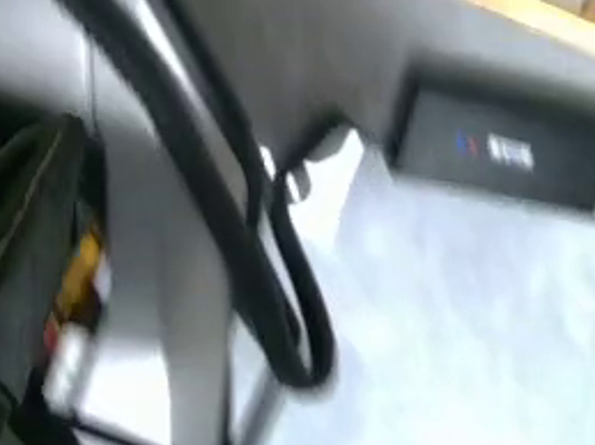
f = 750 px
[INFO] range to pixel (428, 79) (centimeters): 66.4
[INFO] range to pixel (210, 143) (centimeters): 44.2
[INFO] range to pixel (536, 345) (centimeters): 81.7
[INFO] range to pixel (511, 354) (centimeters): 82.3
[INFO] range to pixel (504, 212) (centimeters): 74.7
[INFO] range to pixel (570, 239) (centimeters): 76.0
